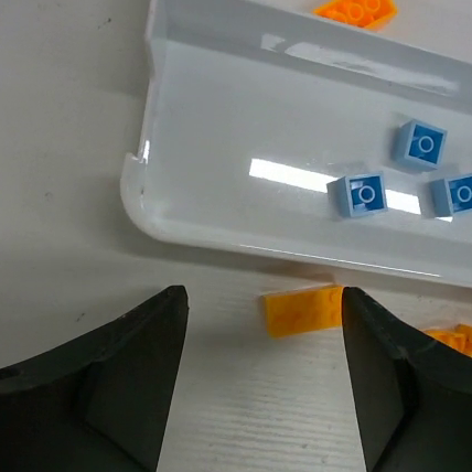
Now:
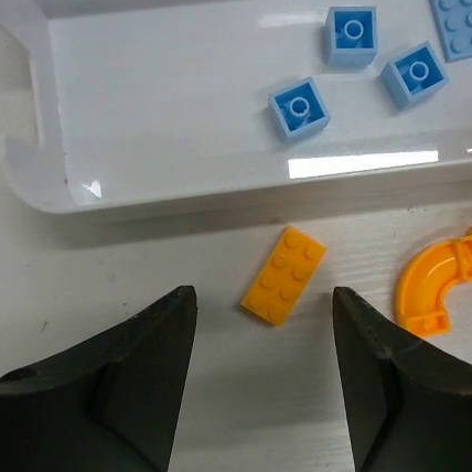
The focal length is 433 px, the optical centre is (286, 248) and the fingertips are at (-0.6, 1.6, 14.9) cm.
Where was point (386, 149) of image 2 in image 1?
[420, 245]
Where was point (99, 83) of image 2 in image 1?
[197, 112]
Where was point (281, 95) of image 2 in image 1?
[355, 179]
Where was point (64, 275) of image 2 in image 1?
[113, 274]
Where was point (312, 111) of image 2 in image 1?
[375, 201]
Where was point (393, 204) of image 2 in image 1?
[408, 290]
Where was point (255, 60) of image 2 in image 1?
[336, 137]
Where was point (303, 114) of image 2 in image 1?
[368, 201]
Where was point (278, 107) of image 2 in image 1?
[350, 189]
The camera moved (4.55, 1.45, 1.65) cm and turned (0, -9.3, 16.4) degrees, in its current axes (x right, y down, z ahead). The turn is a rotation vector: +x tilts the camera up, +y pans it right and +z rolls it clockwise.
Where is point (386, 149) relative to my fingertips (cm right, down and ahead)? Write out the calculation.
In image 1: (420, 245)
Lens distortion: small
With the camera's turn undone = (420, 245) rotated by (0, 9.3, -16.4) degrees = (494, 194)
Parallax in x = 494 - 386 = 108 px
Pixels from centre = 494 - 286 = 208 px
Depth = (focal length × move right - pixels from centre × move ahead) / parallax = (433 × 4.55 - 208 × 1.65) / 108 = (1970.15 - 343.2) / 108 = 1626.95 / 108 = 15.1 cm
Right of the camera = (x - centre x) × depth / focal length = (386 - 286) × 15.1 / 433 = 3.5 cm
Down from the camera = (y - centre y) × depth / focal length = (149 - 248) × 15.1 / 433 = -3.5 cm
From the fingertips = (right, down, depth) - fingertips = (3.5, -3.5, 15.1) - (-0.6, 1.6, 14.9) = (4.1, -5.1, 0.2) cm
Between the fingers? no
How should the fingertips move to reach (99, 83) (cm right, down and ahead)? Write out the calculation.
In image 1: (197, 112)
Lens distortion: small
With the camera's turn undone = (197, 112) rotated by (0, 9.3, -16.4) degrees = (234, 136)
Parallax in x = 234 - 99 = 135 px
Pixels from centre = 234 - 286 = -52 px
Depth = (focal length × move right - pixels from centre × move ahead) / parallax = (433 × 4.55 - (-52) × 1.65) / 135 = (1970.15 - (-85.8)) / 135 = 2055.95 / 135 = 15.2 cm
Right of the camera = (x - centre x) × depth / focal length = (99 - 286) × 15.2 / 433 = -6.6 cm
Down from the camera = (y - centre y) × depth / focal length = (83 - 248) × 15.2 / 433 = -5.8 cm
From the fingertips = (right, down, depth) - fingertips = (-6.6, -5.8, 15.2) - (-0.6, 1.6, 14.9) = (-6.0, -7.4, 0.3) cm
Between the fingers? no
